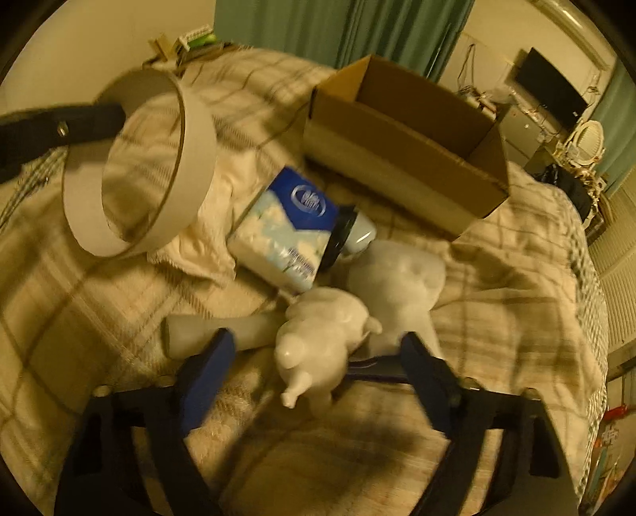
The actual distance between the spot at column 332, row 255 and the spot at column 193, row 439 is close to 15.6 cm.
Of the spot at column 506, row 384 and the spot at column 173, row 232, the one nearer the lens is the spot at column 173, row 232.
Subtracting the depth of the spot at column 120, row 201 from that of the spot at column 332, row 255 gives 7.3 cm.
